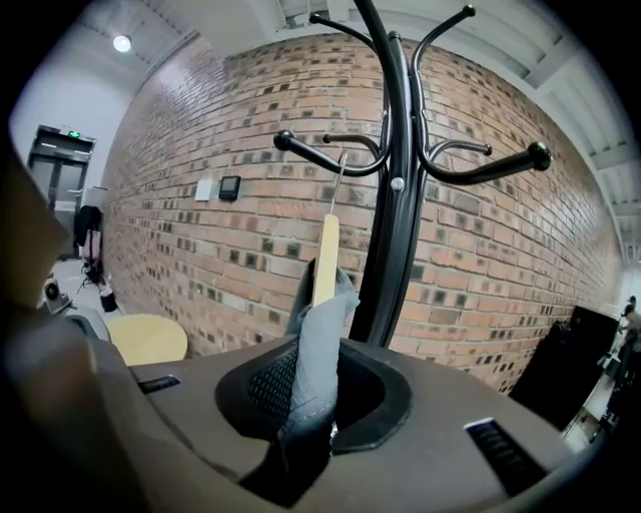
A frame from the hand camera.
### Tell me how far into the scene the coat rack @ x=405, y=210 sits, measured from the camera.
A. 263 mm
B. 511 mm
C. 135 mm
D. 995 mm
C

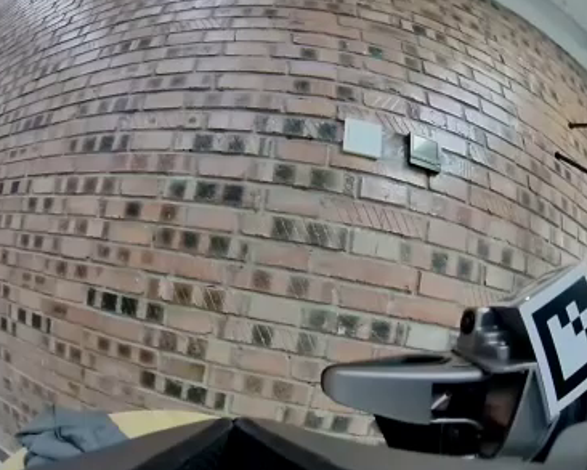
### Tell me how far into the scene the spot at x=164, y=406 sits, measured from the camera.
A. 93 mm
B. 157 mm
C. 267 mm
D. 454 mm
D

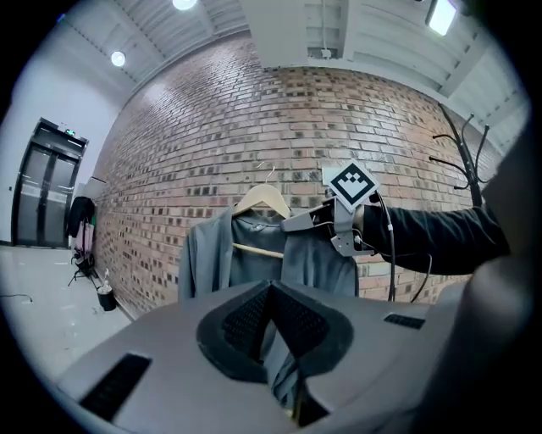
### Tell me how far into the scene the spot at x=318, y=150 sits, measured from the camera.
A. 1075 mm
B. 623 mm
B

